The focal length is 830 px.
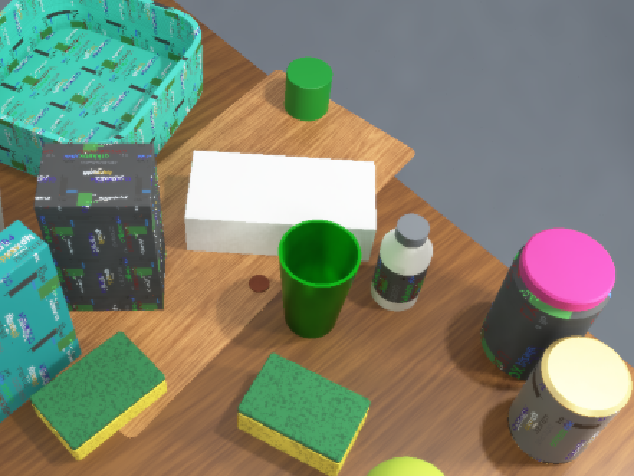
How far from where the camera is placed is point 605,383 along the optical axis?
2.222 feet

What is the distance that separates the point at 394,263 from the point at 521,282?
119 millimetres

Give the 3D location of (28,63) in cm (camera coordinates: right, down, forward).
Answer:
(-34.7, -20.9, 99.3)

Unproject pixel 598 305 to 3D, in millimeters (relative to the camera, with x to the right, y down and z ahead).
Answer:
(237, 57, 707)

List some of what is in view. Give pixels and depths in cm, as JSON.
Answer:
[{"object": "bottle", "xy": [401, 263], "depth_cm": 77.1}, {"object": "box", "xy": [104, 225], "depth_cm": 69.4}, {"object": "jar", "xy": [547, 298], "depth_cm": 69.4}]

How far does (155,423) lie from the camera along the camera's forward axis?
2.423ft

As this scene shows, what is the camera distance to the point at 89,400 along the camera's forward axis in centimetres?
71.3

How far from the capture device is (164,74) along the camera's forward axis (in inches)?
39.45

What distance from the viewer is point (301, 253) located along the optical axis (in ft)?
2.56

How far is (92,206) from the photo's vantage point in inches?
26.52

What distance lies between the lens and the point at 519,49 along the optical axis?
2371 millimetres

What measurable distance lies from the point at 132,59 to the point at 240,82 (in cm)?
13.5

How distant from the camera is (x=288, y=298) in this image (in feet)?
2.48
